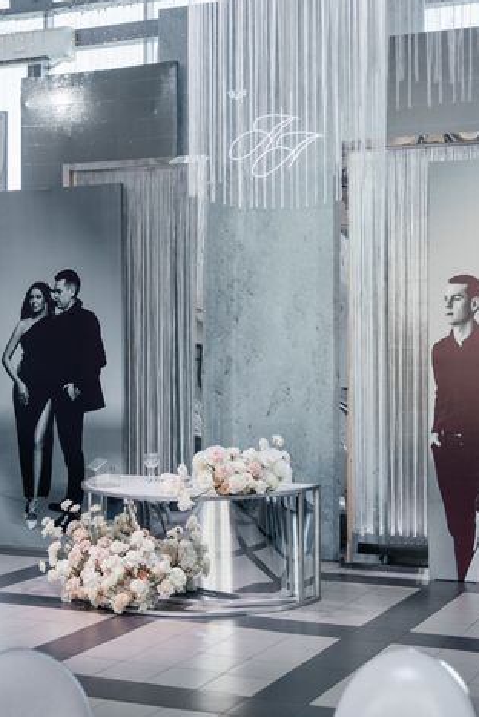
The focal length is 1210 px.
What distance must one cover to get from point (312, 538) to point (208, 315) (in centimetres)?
250

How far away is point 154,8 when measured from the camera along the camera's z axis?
35.0 ft

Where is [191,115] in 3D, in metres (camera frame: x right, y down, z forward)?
(-0.20, -0.99, 4.93)

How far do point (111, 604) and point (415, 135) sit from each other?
3915 millimetres

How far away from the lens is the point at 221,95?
4784mm

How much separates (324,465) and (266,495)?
1913 millimetres

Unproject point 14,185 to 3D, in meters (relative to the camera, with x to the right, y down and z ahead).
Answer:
(-2.05, -1.58, 11.04)

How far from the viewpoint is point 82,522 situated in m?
7.58

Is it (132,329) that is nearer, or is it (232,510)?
(232,510)

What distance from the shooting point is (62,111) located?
10.0 meters

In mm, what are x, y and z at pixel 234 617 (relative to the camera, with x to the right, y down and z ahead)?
(-30, 1503, 7005)

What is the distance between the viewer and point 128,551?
713 cm

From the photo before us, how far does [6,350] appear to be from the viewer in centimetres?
957

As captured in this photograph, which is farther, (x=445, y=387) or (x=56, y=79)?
(x=56, y=79)

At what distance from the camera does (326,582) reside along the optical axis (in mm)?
8142

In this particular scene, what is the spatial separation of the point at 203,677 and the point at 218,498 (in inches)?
56.3

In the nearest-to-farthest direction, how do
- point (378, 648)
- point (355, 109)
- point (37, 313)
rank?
1. point (355, 109)
2. point (378, 648)
3. point (37, 313)

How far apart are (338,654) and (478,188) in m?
3.40

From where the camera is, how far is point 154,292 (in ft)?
31.1

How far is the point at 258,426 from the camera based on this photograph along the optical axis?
911cm

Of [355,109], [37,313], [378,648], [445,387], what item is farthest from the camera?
[37,313]

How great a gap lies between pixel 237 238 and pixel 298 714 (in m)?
4.72

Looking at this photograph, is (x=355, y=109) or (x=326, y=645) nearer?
(x=355, y=109)
